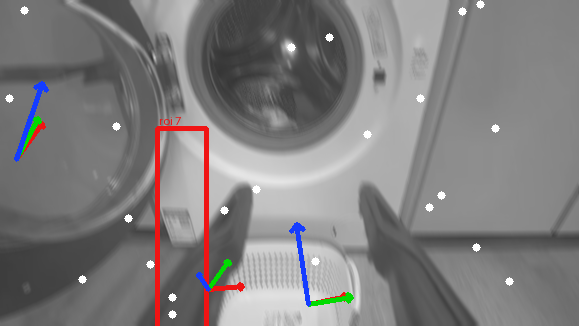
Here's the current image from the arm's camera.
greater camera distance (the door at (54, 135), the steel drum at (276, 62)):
the steel drum
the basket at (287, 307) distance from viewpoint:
62 centimeters
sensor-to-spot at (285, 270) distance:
64 centimeters
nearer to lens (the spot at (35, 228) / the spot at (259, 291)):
the spot at (35, 228)
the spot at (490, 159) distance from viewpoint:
57 centimeters
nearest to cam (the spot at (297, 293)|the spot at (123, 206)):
the spot at (123, 206)
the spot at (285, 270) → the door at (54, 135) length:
49 centimeters
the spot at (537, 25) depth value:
43 centimeters
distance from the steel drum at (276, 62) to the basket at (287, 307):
53 centimeters
